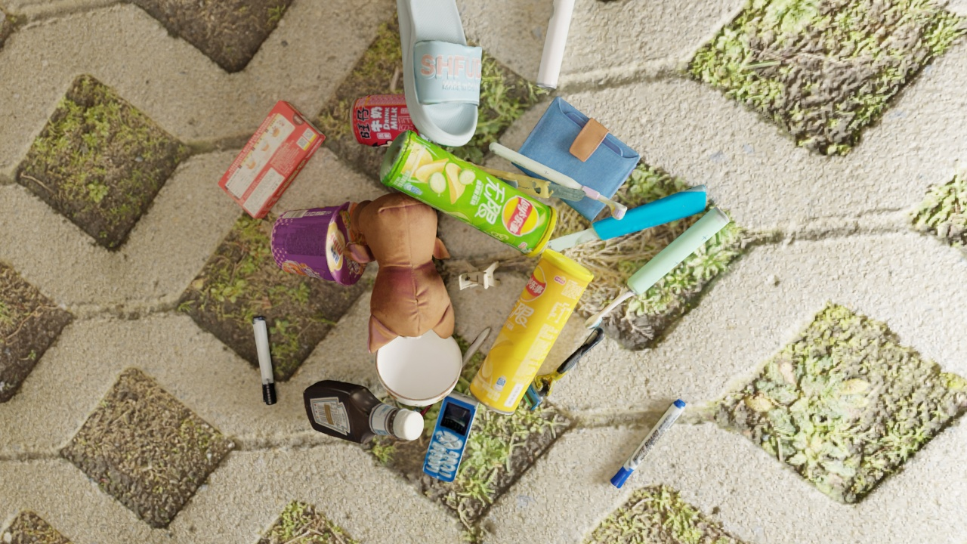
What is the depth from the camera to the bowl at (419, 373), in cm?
92.5
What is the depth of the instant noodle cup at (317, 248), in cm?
92.1
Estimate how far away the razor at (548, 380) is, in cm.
91.6
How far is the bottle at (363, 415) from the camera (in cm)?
92.3
